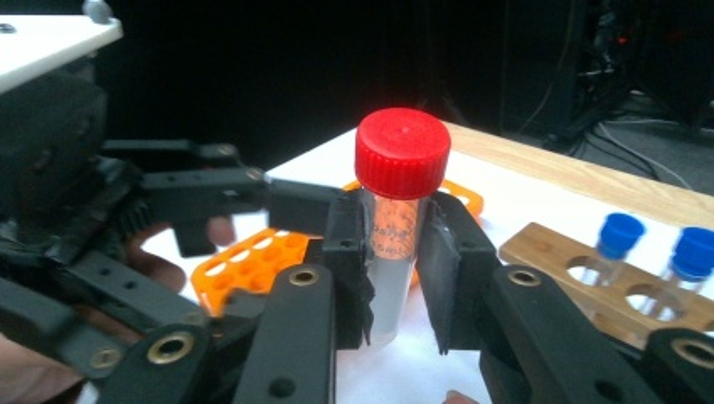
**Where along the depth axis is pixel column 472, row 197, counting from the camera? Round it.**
approx. 13 inches

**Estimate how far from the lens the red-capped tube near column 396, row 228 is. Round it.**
approx. 3 inches

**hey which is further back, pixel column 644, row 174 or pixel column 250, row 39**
pixel column 644, row 174

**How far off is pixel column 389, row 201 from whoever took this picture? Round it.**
approx. 3 inches

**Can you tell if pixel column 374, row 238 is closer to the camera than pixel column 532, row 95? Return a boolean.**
true

